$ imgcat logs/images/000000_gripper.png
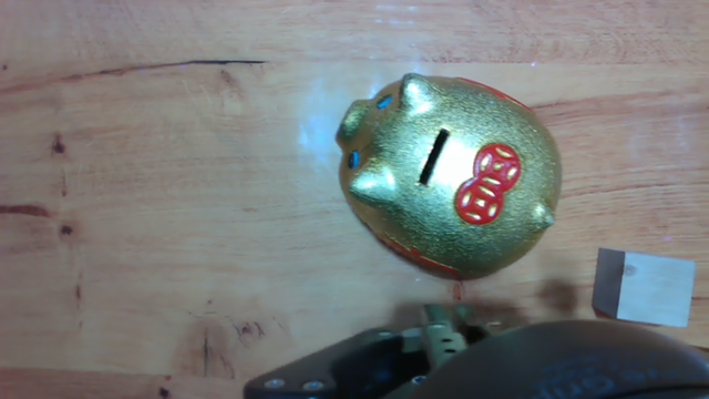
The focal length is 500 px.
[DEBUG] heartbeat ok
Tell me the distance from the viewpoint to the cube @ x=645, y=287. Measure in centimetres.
36.5 cm
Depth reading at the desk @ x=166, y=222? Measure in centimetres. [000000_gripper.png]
43.6 cm
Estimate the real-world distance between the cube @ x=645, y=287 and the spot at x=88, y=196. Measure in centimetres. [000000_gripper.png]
45.6 cm
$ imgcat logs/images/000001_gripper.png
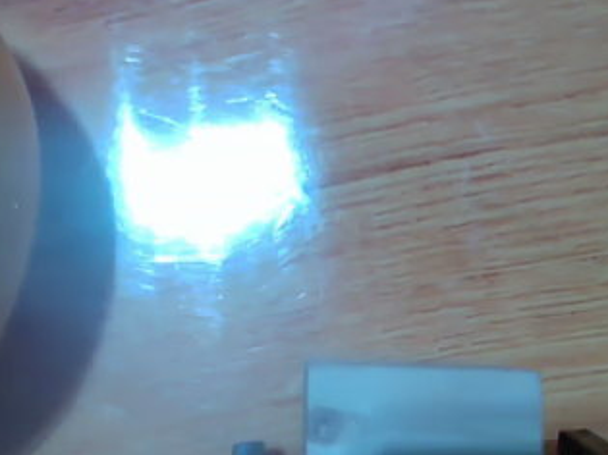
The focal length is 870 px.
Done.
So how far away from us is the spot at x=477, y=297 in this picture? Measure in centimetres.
24.0 cm
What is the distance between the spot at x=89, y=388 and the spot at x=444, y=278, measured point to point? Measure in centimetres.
10.2 cm
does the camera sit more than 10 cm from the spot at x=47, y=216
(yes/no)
Yes
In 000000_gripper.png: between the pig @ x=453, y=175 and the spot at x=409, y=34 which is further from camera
The spot at x=409, y=34
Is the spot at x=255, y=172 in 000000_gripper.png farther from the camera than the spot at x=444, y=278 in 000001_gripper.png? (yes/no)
Yes
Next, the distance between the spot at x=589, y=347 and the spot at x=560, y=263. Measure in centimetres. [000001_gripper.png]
2.4 cm
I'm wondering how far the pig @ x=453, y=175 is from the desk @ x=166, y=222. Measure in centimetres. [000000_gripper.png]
26.5 cm
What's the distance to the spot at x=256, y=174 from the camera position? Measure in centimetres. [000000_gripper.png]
43.2 cm
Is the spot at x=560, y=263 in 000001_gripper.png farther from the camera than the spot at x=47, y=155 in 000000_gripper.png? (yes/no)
No
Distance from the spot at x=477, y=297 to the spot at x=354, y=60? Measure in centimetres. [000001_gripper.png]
7.4 cm
